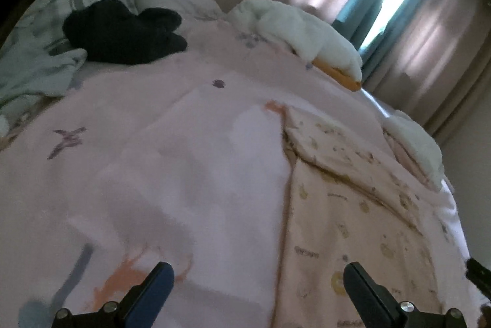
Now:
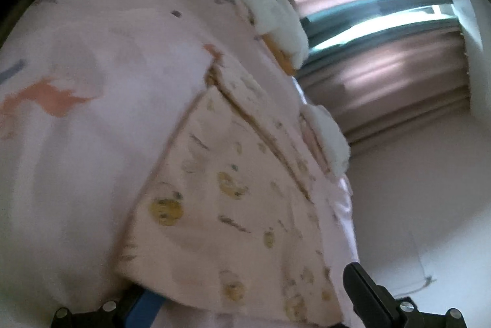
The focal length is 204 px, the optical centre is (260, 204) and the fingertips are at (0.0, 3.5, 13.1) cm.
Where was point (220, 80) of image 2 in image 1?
[300, 150]
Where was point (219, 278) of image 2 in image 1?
out of view
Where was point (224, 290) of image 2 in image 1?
out of view
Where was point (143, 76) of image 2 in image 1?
[220, 204]
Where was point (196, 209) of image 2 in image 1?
out of view
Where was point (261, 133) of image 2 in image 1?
[359, 188]
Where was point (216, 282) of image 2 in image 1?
out of view
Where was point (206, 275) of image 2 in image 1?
out of view
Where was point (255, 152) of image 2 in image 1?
[359, 219]
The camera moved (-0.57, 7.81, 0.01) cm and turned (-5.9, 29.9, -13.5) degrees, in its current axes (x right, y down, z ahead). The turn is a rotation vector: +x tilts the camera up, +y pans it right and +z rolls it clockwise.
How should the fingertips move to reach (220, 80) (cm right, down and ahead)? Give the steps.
Same point in image 1: (300, 150)
Lens distortion: too large to triangulate
Depth ≈ 25.8 cm
Right of the camera ≈ -5.9 cm
Down from the camera ≈ -18.4 cm
Offset = (right, down, depth) - fingertips = (-5.9, -18.4, 25.8) - (0.0, 3.5, 13.1) = (-5.9, -21.9, 12.7) cm
If I closed now, would that point be between the fingertips? no
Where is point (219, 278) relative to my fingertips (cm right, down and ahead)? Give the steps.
Same point in image 1: out of view, so can't triangulate
Depth ≈ 12.2 cm
Right of the camera ≈ -2.6 cm
Down from the camera ≈ 4.7 cm
Offset = (right, down, depth) - fingertips = (-2.6, 4.7, 12.2) - (0.0, 3.5, 13.1) = (-2.6, 1.2, -0.9) cm
If I closed now, would that point be between the fingertips? maybe
